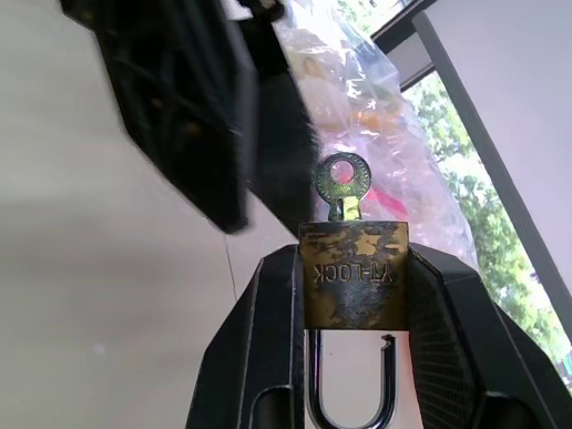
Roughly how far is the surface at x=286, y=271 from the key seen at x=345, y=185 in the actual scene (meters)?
0.034 meters
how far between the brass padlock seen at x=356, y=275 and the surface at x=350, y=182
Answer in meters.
0.025 meters
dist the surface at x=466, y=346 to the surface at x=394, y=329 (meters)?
0.029 meters
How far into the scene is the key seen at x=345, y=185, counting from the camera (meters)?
0.108 meters
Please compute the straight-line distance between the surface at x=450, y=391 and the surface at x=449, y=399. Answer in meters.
0.001 meters
